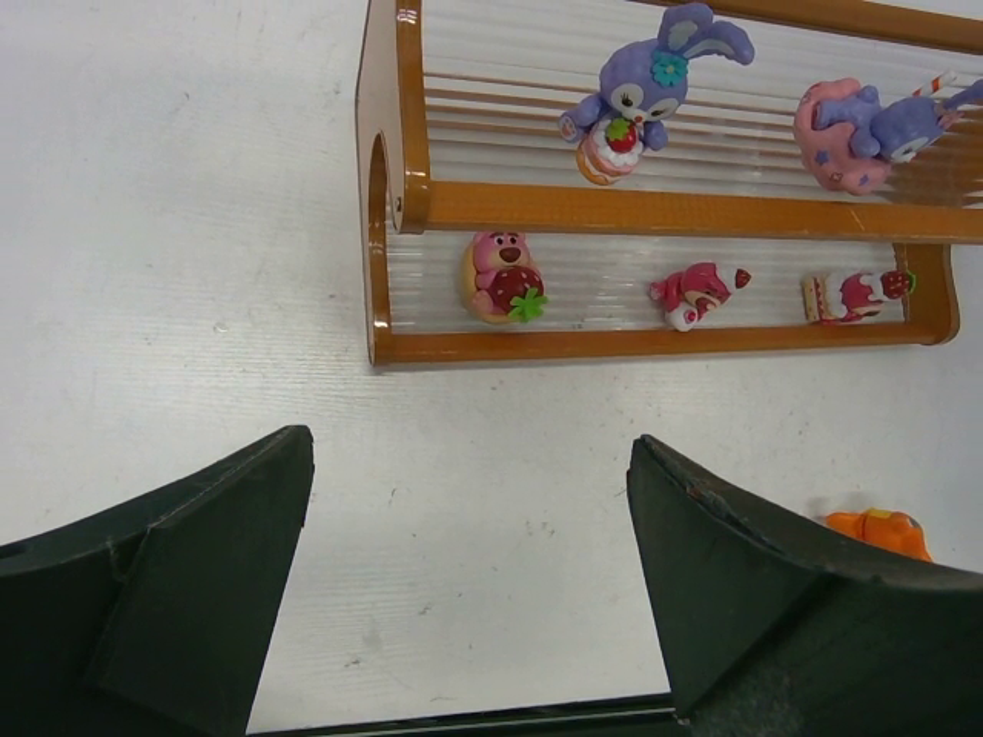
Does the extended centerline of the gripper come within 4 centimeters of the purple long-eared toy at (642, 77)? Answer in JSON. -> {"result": false}
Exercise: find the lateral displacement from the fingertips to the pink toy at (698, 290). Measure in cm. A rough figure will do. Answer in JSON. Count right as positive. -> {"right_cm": 15}
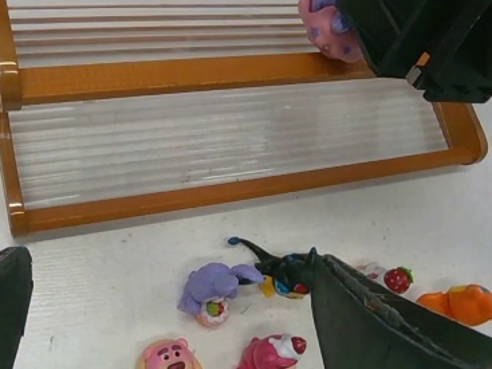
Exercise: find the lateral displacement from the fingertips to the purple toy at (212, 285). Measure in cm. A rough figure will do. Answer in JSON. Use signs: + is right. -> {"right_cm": 2}
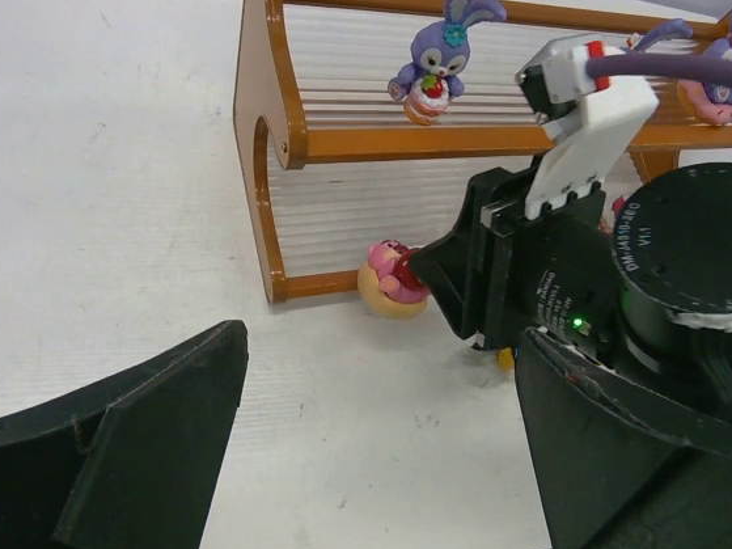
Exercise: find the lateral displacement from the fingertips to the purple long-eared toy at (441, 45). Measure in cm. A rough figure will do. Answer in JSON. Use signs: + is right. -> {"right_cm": 3}
